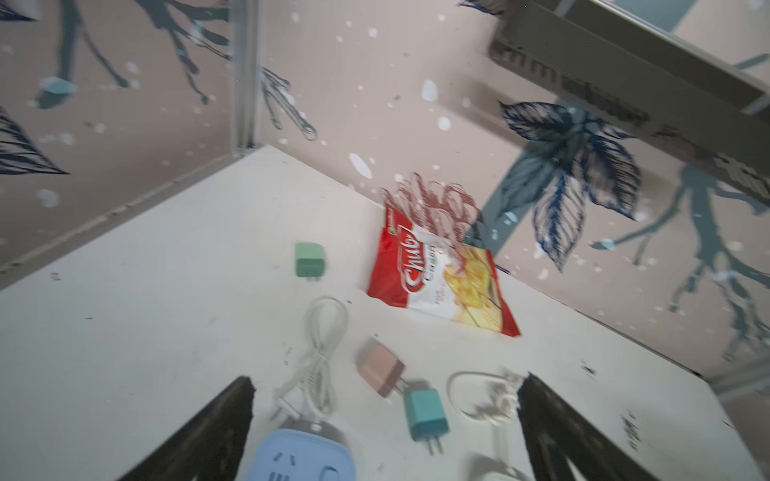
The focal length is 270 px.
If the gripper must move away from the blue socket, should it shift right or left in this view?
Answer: right
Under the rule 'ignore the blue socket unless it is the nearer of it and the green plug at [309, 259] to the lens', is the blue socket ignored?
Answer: no
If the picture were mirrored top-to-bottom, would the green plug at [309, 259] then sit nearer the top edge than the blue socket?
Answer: no
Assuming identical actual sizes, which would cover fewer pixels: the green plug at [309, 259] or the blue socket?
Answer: the green plug
